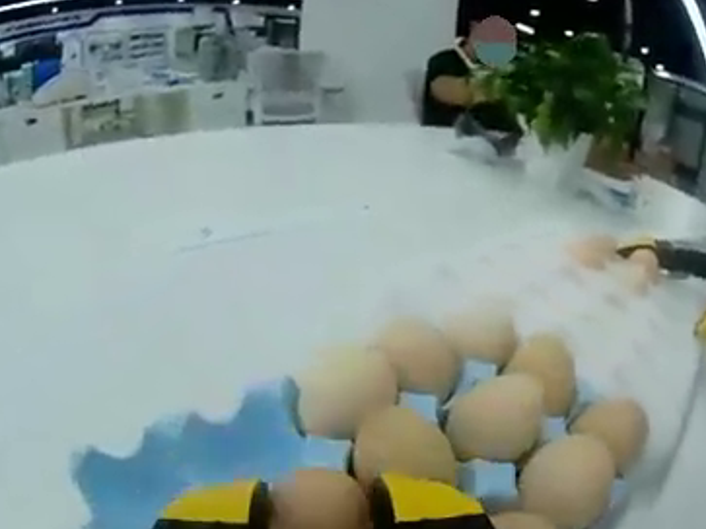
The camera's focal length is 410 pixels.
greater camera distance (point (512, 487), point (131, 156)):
point (131, 156)
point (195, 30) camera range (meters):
4.609
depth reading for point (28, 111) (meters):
1.695
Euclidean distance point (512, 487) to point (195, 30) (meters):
5.928
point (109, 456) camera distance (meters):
0.135
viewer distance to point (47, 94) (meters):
1.798
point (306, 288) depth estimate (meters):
0.329
